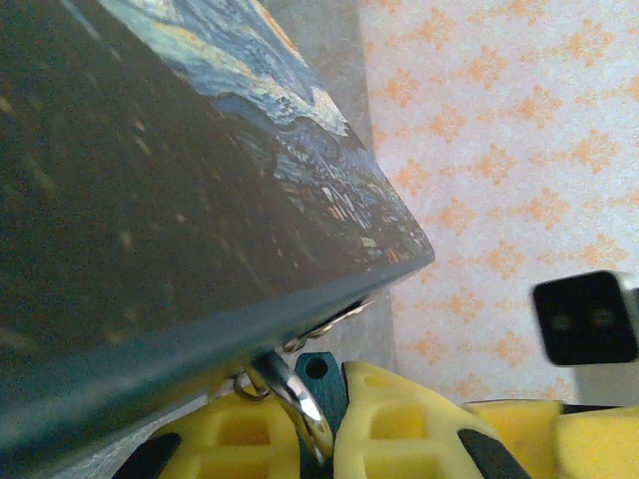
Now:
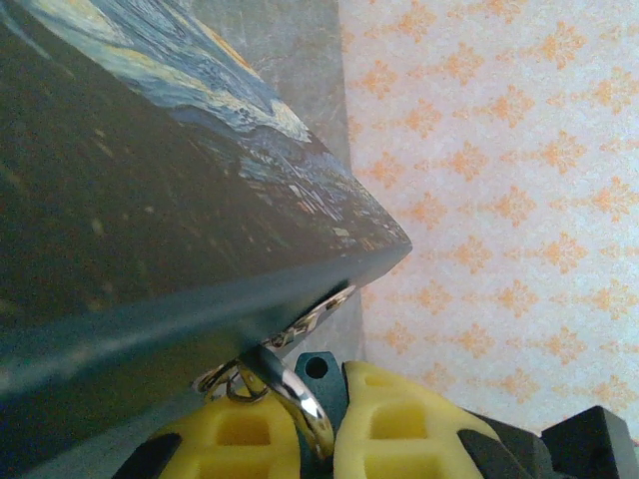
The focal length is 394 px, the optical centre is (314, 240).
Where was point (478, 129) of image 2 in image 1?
[505, 131]
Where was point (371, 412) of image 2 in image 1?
on the gripper
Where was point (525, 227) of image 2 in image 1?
[559, 229]
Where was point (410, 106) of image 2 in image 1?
[434, 112]
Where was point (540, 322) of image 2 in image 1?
hidden
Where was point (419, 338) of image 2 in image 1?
[452, 348]
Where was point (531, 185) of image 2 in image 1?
[563, 186]
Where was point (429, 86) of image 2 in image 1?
[453, 91]
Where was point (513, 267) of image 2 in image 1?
[548, 272]
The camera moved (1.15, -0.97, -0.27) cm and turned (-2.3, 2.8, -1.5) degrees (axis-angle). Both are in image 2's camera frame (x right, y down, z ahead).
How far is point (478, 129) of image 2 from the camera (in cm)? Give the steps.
Match in image 1: (505, 131)
Lens distortion: small
Corrected for the turn = (505, 131) rotated by (2.3, -2.8, 1.5) degrees = (487, 121)
Disparity in x = 487 - 478 = 9 px, too small to triangulate
Estimated depth: about 57.5 cm
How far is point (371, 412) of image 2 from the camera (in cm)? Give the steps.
Match in image 1: it moves with the camera, so can't triangulate
Estimated depth: about 6.9 cm
